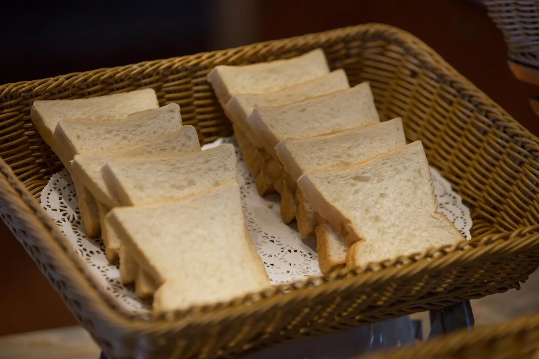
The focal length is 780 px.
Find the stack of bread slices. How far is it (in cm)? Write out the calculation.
Position in the image: (332, 161)
Edges: (218, 66), (423, 249)
Size in pixels = √((423 - 218)² + (249 - 66)²) = 275 px
True size ≈ 26.1 cm
Depth = focal length × true size / size in pixels = 780 × 26.1 / 275 = 74.0 cm
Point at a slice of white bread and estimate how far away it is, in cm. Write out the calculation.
Position in the image: (381, 205)
Edges: (297, 184), (462, 236)
Size in pixels = √((462 - 297)² + (236 - 184)²) = 173 px
True size ≈ 15.4 cm
Depth = focal length × true size / size in pixels = 780 × 15.4 / 173 = 69.4 cm
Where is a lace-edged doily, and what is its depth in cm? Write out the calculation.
Position in the image: (257, 221)
Edges: (67, 234), (471, 221)
Size in pixels = √((471 - 67)² + (234 - 221)²) = 404 px
True size ≈ 37.2 cm
Depth = focal length × true size / size in pixels = 780 × 37.2 / 404 = 71.8 cm
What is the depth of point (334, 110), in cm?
79.6
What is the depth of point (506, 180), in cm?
74.6
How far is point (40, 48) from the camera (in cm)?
85.3
